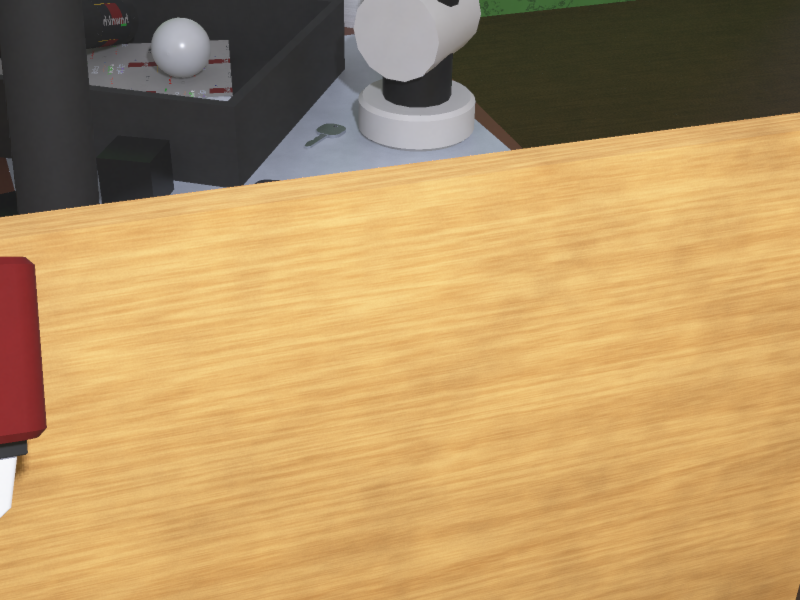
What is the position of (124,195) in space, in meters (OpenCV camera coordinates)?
(-0.225, -0.085, 0.946)

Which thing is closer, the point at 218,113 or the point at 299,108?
the point at 218,113

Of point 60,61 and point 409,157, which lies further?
point 409,157

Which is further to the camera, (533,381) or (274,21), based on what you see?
(274,21)

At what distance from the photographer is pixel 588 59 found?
11.389 ft

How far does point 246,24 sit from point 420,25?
11.76 inches

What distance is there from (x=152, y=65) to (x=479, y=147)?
0.345 metres

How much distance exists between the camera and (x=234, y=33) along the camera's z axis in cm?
123.7

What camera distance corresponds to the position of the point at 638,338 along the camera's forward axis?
0.610m

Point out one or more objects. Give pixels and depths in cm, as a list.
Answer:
- key (326, 133): 108.3 cm

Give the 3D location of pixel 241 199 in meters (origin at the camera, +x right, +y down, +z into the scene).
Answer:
(-0.069, -0.044, 0.503)

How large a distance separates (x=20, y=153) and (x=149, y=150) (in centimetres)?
31.0

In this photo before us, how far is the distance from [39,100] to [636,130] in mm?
2554

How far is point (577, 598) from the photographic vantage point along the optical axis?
0.704 metres

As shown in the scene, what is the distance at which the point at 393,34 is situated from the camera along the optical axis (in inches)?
39.86

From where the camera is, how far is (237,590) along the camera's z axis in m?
0.611

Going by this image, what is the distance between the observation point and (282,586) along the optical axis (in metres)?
0.620

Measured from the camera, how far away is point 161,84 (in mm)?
1113
